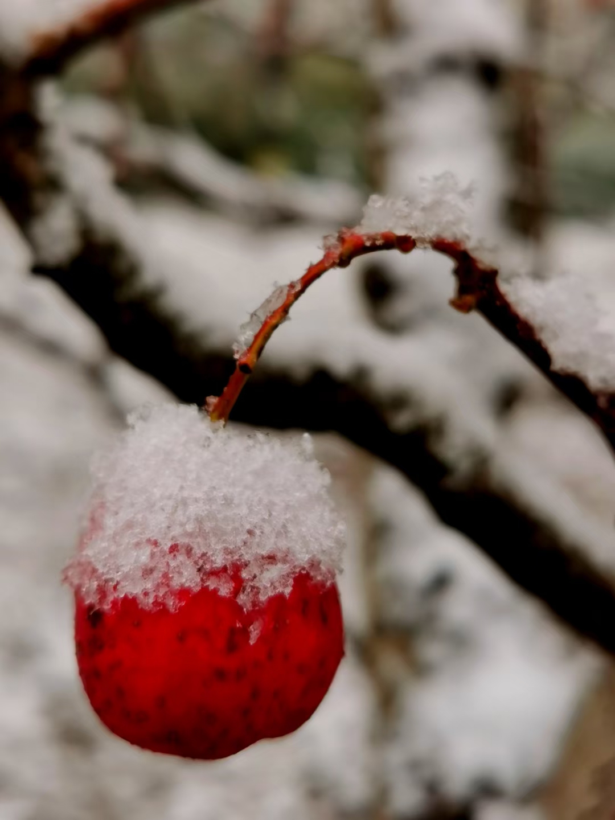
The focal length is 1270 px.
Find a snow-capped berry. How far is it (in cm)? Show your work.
Location: (208, 585)
Edges: (205, 418), (205, 758)
Apparent span = 758 − 418 = 340 px
Actual span ≈ 1.4 cm
Distance from the camera = focal length × actual span ÷ apparent span = 1270 × 1.4 ÷ 340 = 5.2 cm
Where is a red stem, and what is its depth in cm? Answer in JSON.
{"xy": [294, 291], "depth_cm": 4.7}
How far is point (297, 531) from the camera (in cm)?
5.2
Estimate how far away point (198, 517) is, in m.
0.05
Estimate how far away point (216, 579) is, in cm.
5.1
